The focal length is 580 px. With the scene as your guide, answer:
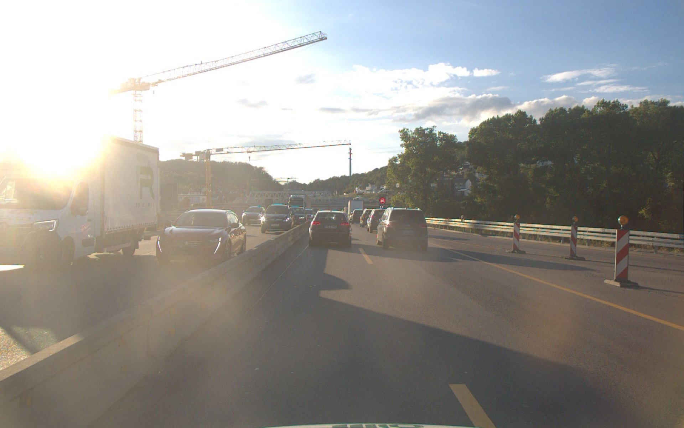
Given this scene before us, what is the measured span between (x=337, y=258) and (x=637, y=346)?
12024 millimetres

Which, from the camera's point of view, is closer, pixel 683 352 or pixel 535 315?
pixel 683 352

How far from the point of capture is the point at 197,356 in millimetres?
5985

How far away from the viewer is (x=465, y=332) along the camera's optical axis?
727 centimetres

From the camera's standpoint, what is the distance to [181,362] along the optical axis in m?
5.84

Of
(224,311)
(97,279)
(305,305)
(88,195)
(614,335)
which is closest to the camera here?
(614,335)

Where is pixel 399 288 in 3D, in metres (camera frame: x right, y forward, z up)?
(1.03, 11.26, -1.45)

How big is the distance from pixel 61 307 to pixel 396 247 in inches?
635

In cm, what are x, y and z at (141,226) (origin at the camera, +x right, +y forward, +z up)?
(-632, 1770, -47)

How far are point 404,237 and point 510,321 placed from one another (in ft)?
45.9

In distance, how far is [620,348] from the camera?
6.48 meters

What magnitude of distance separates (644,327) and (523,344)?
2310 millimetres

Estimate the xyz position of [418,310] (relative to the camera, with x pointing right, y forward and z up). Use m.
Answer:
(1.08, 8.76, -1.46)

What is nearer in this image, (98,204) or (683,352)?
(683,352)

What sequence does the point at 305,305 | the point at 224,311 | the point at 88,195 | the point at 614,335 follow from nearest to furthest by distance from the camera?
1. the point at 614,335
2. the point at 224,311
3. the point at 305,305
4. the point at 88,195

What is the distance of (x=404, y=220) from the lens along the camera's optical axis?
71.8 ft

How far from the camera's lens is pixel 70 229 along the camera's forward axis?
13738mm

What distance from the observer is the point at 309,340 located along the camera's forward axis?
674 cm

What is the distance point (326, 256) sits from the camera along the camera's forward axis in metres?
18.4

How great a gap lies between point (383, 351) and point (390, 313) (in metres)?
2.22

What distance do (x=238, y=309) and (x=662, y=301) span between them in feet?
23.7

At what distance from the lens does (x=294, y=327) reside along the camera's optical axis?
7.50 metres

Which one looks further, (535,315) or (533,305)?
(533,305)
